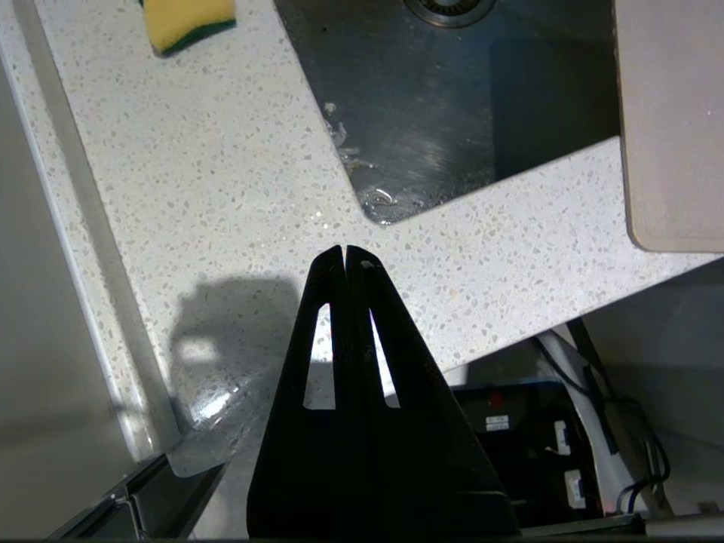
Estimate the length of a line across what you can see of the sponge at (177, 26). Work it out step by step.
Actual size ≈ 5.5 cm
Edge pixels: (145, 26), (229, 26)
Size in the image = 229 - 145 = 84 px
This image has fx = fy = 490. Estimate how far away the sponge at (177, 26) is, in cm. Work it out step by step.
Distance from the camera = focal length · actual size / size in the image = 490 · 5.5 / 84 = 32.1 cm
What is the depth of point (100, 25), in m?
0.334
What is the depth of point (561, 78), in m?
0.577
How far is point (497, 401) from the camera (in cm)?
103.4
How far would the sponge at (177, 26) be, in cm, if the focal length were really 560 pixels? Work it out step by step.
Distance from the camera = focal length · actual size / size in the image = 560 · 5.5 / 84 = 36.7 cm
